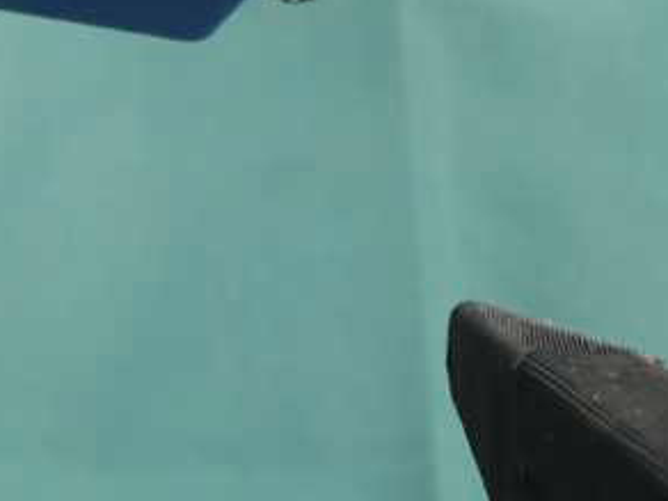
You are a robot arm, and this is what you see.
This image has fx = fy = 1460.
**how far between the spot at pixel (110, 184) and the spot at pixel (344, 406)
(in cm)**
Approx. 11.5 cm

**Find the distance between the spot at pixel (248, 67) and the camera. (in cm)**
Approx. 54.3 cm

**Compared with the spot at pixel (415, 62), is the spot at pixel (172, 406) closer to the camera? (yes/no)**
Yes

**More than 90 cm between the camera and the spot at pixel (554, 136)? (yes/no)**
No

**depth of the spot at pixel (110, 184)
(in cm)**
Approx. 50.2 cm

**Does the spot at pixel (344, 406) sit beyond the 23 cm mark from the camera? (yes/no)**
Yes

